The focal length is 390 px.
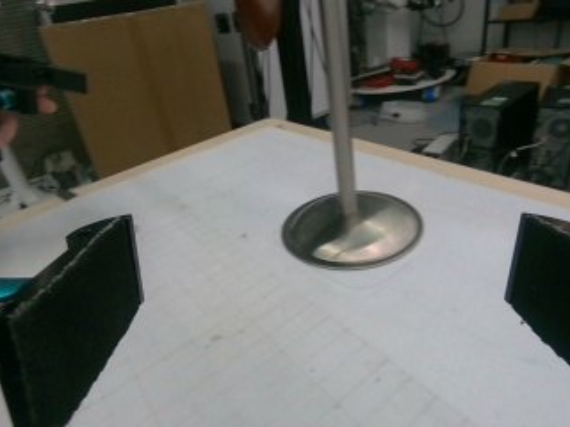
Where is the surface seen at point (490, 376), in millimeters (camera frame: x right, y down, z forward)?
(131, 104, 246)

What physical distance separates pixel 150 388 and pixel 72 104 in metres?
1.696

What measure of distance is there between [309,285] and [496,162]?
65.76 inches

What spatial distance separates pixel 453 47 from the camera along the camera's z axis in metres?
3.563

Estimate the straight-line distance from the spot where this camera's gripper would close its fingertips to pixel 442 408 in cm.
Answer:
18.6

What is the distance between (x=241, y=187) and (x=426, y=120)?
8.386 feet

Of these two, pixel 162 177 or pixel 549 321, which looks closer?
pixel 549 321

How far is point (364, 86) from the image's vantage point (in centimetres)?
320.5

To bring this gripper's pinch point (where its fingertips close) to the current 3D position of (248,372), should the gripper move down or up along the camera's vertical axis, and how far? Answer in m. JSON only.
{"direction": "down", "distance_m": 0.107}

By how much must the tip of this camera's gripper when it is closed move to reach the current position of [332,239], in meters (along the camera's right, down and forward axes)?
(0.039, 0.020, 0.277)

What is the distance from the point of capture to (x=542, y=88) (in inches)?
87.63

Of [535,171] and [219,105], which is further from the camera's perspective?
[219,105]

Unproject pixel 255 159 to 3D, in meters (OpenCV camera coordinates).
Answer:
(-0.048, -0.088, 0.625)

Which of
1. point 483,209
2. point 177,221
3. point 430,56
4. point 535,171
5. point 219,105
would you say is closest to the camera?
point 483,209

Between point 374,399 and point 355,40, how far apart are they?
3.529 metres

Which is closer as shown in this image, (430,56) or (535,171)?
(535,171)

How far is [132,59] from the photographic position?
1725mm

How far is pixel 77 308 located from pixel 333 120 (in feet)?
1.049

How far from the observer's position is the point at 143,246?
1.464ft

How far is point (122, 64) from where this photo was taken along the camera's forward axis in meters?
1.704

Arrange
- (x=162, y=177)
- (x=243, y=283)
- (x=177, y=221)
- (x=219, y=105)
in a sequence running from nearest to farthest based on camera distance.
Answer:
(x=243, y=283)
(x=177, y=221)
(x=162, y=177)
(x=219, y=105)

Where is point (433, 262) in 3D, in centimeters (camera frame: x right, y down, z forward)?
(13.3, 4.4, 34.8)

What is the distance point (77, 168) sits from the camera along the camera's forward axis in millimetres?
2366

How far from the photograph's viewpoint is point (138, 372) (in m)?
0.290

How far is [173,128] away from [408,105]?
6.272 feet

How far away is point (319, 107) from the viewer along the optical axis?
2.414 meters

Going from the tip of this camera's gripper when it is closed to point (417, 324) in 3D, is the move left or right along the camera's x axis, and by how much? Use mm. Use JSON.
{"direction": "right", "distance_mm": 92}
